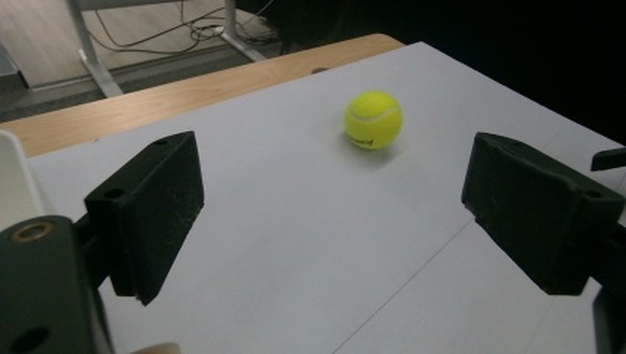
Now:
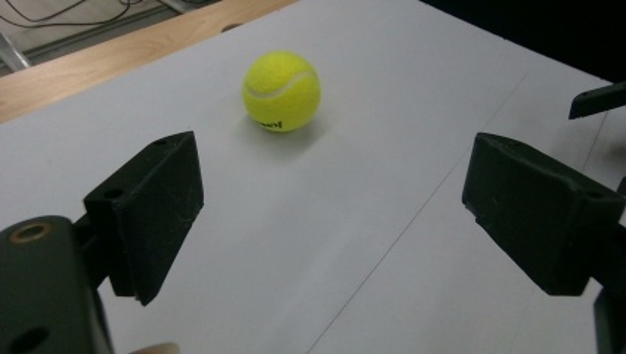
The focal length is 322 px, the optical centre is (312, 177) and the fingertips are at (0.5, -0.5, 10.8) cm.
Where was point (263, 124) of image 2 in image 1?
[357, 141]
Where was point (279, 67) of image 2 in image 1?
[378, 100]
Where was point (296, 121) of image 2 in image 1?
[382, 142]
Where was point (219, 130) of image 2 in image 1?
[318, 142]
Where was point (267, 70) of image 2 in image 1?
[370, 101]
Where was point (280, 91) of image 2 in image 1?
[377, 118]
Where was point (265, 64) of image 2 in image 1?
[368, 97]
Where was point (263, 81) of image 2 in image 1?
[366, 109]
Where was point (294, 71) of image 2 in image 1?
[388, 105]
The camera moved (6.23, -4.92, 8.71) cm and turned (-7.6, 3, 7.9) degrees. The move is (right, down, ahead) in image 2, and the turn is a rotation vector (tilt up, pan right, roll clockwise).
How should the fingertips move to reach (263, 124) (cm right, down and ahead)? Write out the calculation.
Match in image 1: (357, 141)
Lens distortion: small
Corrected for the turn = (357, 141) rotated by (7.6, -3, -7.9) degrees = (332, 92)
Parallax in x = 332 - 263 = 69 px
Pixels from centre = 332 - 312 = 20 px
Depth = (focal length · move right - pixels from centre · move ahead) / parallax = (322 · 6.23 - 20 · 8.71) / 69 = (2006.06 - 174.2) / 69 = 1831.86 / 69 = 26.5 cm
Right of the camera = (x - centre x) · depth / focal length = (263 - 312) · 26.5 / 322 = -4.0 cm
Down from the camera = (y - centre y) · depth / focal length = (124 - 177) · 26.5 / 322 = -4.4 cm
From the fingertips = (right, down, depth) - fingertips = (-4.0, -4.4, 26.5) - (0.5, -0.5, 10.8) = (-4.5, -3.9, 15.7) cm
If I closed now, would that point be between the fingertips? no
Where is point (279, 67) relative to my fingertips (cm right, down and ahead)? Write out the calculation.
Match in image 1: (378, 100)
Lens distortion: small
Corrected for the turn = (378, 100) rotated by (7.6, -3, -7.9) degrees = (349, 46)
Parallax in x = 349 - 279 = 70 px
Pixels from centre = 349 - 312 = 37 px
Depth = (focal length · move right - pixels from centre · move ahead) / parallax = (322 · 6.23 - 37 · 8.71) / 70 = (2006.06 - 322.27) / 70 = 1683.79 / 70 = 24.1 cm
Right of the camera = (x - centre x) · depth / focal length = (279 - 312) · 24.1 / 322 = -2.5 cm
Down from the camera = (y - centre y) · depth / focal length = (67 - 177) · 24.1 / 322 = -8.2 cm
From the fingertips = (right, down, depth) - fingertips = (-2.5, -8.2, 24.1) - (0.5, -0.5, 10.8) = (-3.0, -7.7, 13.3) cm
If I closed now, would that point be between the fingertips? no
